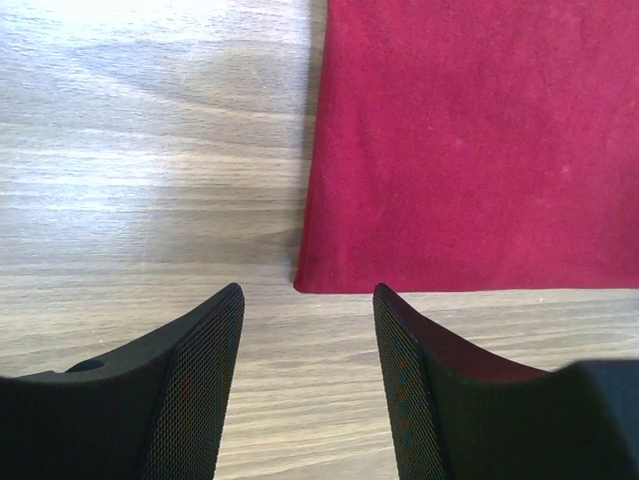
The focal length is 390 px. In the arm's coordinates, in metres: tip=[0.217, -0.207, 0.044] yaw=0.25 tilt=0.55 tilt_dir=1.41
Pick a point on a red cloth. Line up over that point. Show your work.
Red cloth: pixel (475, 167)
Where the gripper would land: (290, 251)
Offset right in the picture ≈ 0.089 m
Offset up in the picture ≈ 0.035 m
Picture right, in the arm's axes = (cos(yaw), sin(yaw)) = (cos(0.25), sin(0.25)) = (0.969, 0.247)
Picture up, in the arm's axes = (-sin(yaw), cos(yaw)) = (-0.247, 0.969)
Move = offset right × picture right + offset up × picture up = 0.089 × (0.969, 0.247) + 0.035 × (-0.247, 0.969) = (0.078, 0.056) m
New position = tip + move = (0.217, -0.207) + (0.078, 0.056) = (0.295, -0.151) m
Length of the move = √(0.078² + 0.056²) = 0.096 m
Lined up already (within 0.02 m)? 0.096 ≥ 0.02, so no
